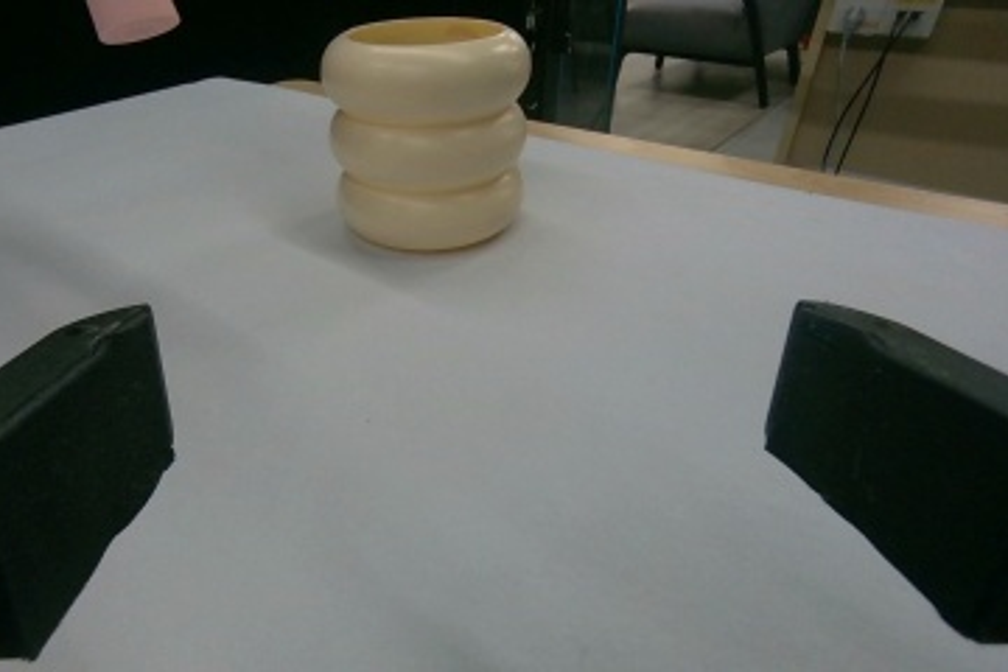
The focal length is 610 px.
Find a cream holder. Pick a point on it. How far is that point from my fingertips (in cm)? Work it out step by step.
Where the fingertips would meet: pixel (472, 371), depth ≈ 11.2 cm
Cream holder: pixel (424, 77), depth ≈ 26.5 cm
Ahead = object depth - fingertip depth = 26.5 - 11.2 = 15.3 cm
Right of the fingertips ≈ -0.9 cm
Down from the fingertips ≈ -11.9 cm
Straight-line distance = sqrt(ahead^2 + right^2 + down^2) = sqrt(15.3^2 + (-0.9)^2 + (-11.9)^2) = 19.4 cm
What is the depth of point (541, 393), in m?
0.23
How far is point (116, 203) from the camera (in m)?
0.39
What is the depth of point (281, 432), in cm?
21.3
